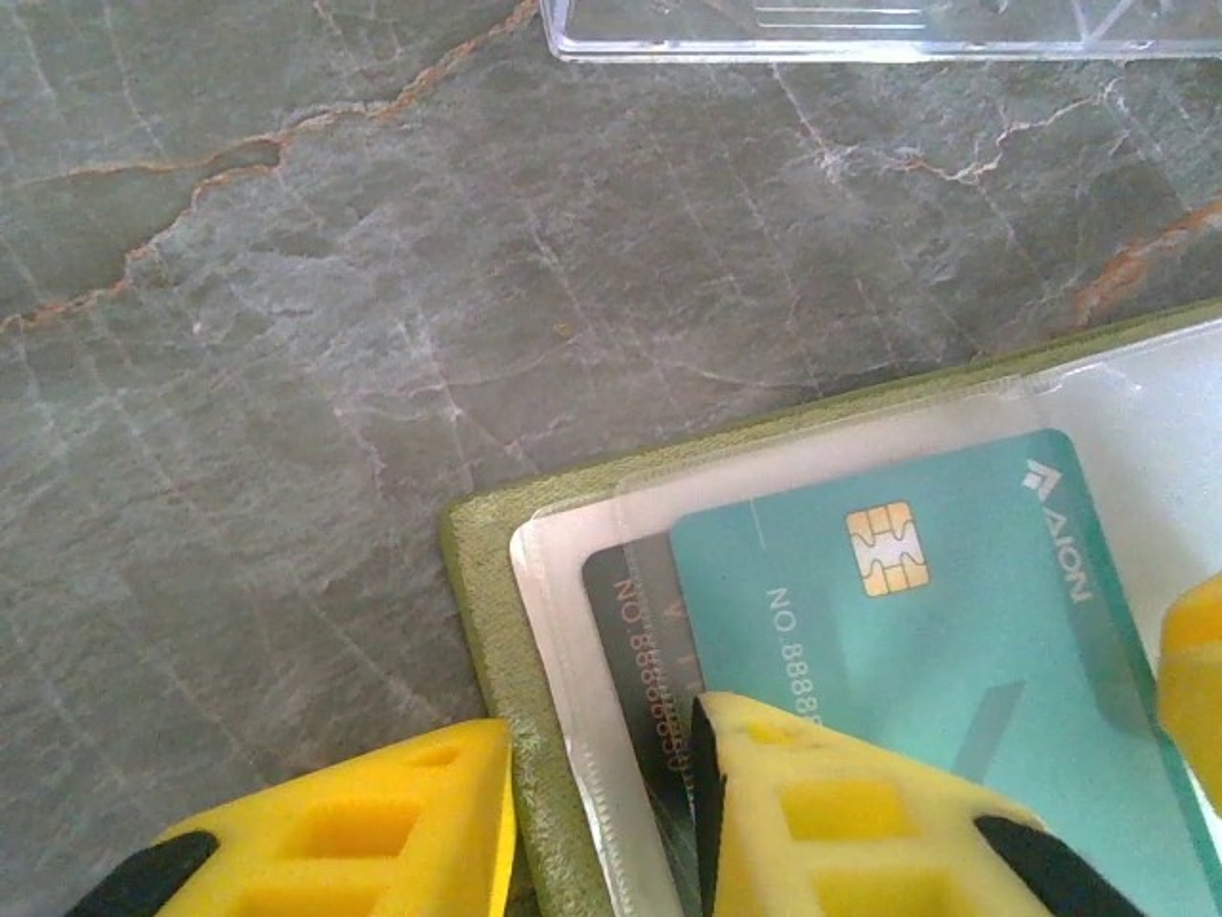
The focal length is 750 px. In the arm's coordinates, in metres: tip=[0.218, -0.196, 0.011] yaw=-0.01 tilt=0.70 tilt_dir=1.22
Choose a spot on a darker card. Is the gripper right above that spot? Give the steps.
Darker card: pixel (642, 640)
Spot straight below the gripper: (609, 737)
Gap right in the image ~ 0.004 m
Gap up in the image ~ 0.012 m
Image right, in the arm's axes = (cos(yaw), sin(yaw)) = (cos(-0.01), sin(-0.01)) = (1.000, -0.010)
Image up, in the arm's axes = (-sin(yaw), cos(yaw)) = (0.010, 1.000)
Move = gap right * image right + gap up * image up = 0.004 * (1.000, -0.010) + 0.012 * (0.010, 1.000) = (0.004, 0.012) m
Goal = tip + move = (0.218, -0.196) + (0.004, 0.012) = (0.222, -0.184) m
Distance to move = sqrt(0.004**2 + 0.012**2) = 0.013 m
Lined up (within 0.02 m)? 0.013 < 0.02, so yes
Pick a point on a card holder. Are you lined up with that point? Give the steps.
Card holder: pixel (493, 574)
Spot straight below the gripper: (609, 737)
Gap right in the image ~ -0.014 m
Gap up in the image ~ 0.021 m
Image right, in the arm's axes = (cos(yaw), sin(yaw)) = (cos(-0.01), sin(-0.01)) = (1.000, -0.010)
Image up, in the arm's axes = (-sin(yaw), cos(yaw)) = (0.010, 1.000)
Move = gap right * image right + gap up * image up = -0.014 * (1.000, -0.010) + 0.021 * (0.010, 1.000) = (-0.014, 0.021) m
Goal = tip + move = (0.218, -0.196) + (-0.014, 0.021) = (0.204, -0.175) m
Distance to move = sqrt((-0.014)**2 + 0.021**2) = 0.025 m
Lined up (within 0.02 m)? 0.025 >= 0.02, so no
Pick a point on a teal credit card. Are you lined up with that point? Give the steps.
Teal credit card: pixel (917, 650)
Spot straight below the gripper: (609, 737)
Gap right in the image ~ 0.038 m
Gap up in the image ~ 0.010 m
Image right, in the arm's axes = (cos(yaw), sin(yaw)) = (cos(-0.01), sin(-0.01)) = (1.000, -0.010)
Image up, in the arm's axes = (-sin(yaw), cos(yaw)) = (0.010, 1.000)
Move = gap right * image right + gap up * image up = 0.038 * (1.000, -0.010) + 0.010 * (0.010, 1.000) = (0.038, 0.010) m
Goal = tip + move = (0.218, -0.196) + (0.038, 0.010) = (0.256, -0.186) m
Distance to move = sqrt(0.038**2 + 0.010**2) = 0.039 m
Lined up (within 0.02 m)? 0.039 >= 0.02, so no
